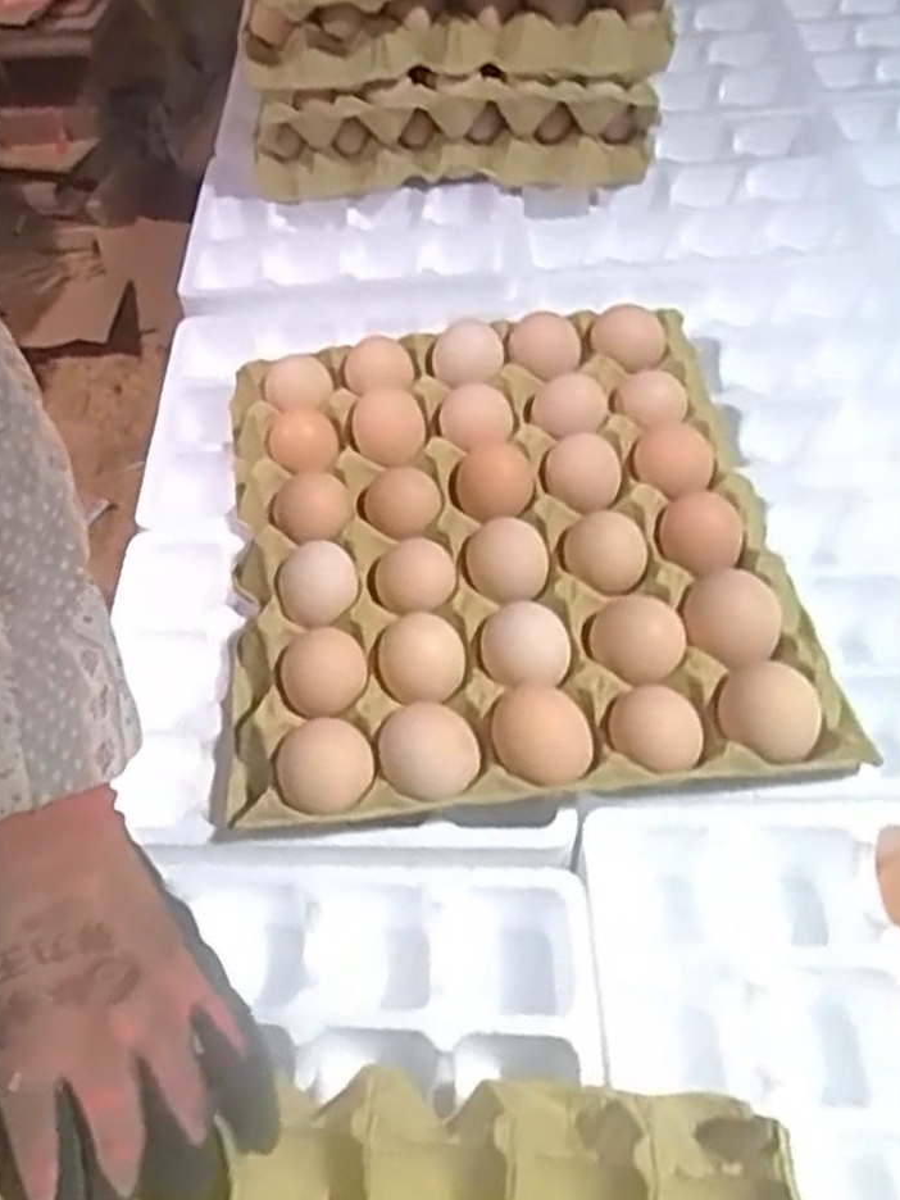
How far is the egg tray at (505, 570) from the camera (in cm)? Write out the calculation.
Endpoints: (217, 752), (876, 752)
Real size ≈ 34.1 cm
Apparent size = 876 - 217 = 659 px
Focal length ≈ 1020 px
Distance from the camera = focal length · real size / apparent size = 1020 · 34.1 / 659 = 52.8 cm
